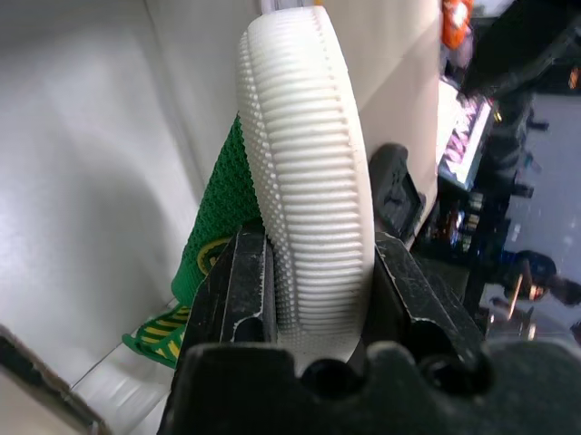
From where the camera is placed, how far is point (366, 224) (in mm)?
70

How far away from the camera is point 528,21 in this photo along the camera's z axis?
13.1cm

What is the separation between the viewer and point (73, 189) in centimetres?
15.9

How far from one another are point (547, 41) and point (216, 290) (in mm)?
142

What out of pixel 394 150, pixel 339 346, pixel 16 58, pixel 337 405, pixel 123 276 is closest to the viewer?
pixel 337 405

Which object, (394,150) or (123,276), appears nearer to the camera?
(123,276)

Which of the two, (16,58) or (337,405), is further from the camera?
(16,58)

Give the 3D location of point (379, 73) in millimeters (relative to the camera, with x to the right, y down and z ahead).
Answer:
(111, -169, 419)

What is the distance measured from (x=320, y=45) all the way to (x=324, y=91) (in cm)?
1.0

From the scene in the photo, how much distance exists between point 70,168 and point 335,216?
13.8cm

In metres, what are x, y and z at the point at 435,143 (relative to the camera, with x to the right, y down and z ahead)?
(0.297, -0.146, 0.707)

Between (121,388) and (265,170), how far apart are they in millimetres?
158

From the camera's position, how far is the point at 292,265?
0.237 ft

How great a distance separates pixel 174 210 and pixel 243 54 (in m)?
0.146

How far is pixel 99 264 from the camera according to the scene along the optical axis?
0.570 ft

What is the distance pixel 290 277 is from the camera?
0.240 ft

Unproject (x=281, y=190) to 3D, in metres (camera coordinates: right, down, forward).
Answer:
(-0.001, -0.005, 0.068)

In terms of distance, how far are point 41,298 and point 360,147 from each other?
0.158 meters

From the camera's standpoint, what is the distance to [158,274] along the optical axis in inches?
7.94

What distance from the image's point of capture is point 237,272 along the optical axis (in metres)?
0.067

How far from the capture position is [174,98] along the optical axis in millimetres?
191

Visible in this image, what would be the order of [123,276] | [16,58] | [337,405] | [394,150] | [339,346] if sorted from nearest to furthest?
1. [337,405]
2. [339,346]
3. [16,58]
4. [123,276]
5. [394,150]

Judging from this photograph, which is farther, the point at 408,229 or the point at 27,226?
the point at 408,229
